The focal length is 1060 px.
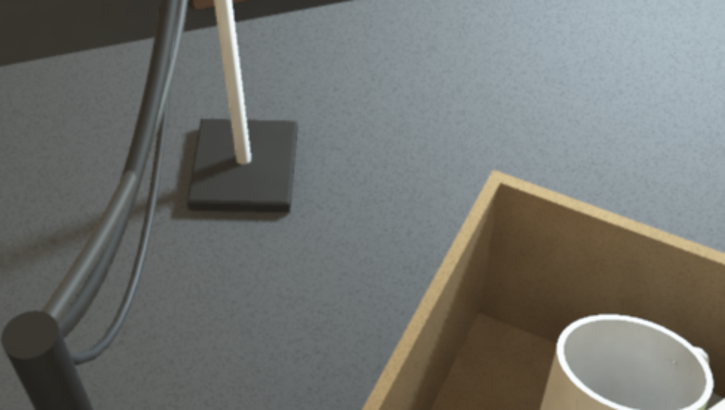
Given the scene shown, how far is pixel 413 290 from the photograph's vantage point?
886 mm

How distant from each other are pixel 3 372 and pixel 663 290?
1.666 ft

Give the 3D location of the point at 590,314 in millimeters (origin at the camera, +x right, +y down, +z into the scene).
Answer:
(173, 83, 801)

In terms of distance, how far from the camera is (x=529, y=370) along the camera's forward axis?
835 mm

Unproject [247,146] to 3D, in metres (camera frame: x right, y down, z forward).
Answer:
(-0.101, -0.052, 0.939)

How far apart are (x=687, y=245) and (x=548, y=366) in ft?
0.59

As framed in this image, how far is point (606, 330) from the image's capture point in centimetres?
65.2

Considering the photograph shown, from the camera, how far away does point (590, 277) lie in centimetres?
76.8

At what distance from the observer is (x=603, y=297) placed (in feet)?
2.56

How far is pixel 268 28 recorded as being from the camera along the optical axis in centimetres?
108.7

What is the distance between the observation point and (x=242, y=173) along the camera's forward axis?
0.95m

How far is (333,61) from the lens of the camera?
3.470 feet

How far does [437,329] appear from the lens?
71.6 cm

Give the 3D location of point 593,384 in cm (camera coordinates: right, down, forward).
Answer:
(14.8, 11.5, 67.5)
